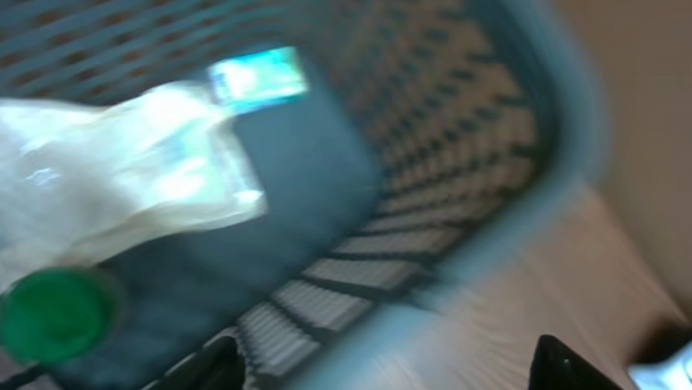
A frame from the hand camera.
Tool tip moves 20 centimeters along its heading. Still short of the green cap afterwards?
(A) Yes
(B) No
B
The green cap, left or right of the fingertips, and how much?
(A) 21.9 centimeters to the left
(B) 21.9 centimeters to the right
A
